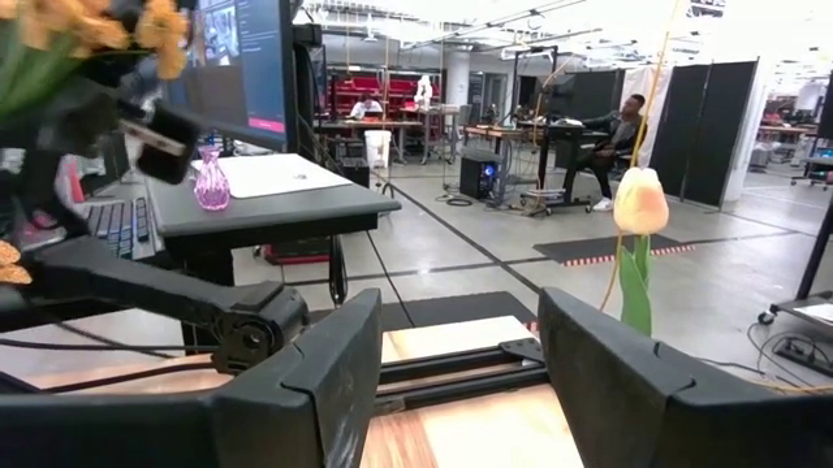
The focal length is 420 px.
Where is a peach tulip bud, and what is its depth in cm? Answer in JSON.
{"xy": [641, 206], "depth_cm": 26.7}
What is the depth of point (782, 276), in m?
3.20
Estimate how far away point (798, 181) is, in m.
5.66
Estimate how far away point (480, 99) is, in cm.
574.4
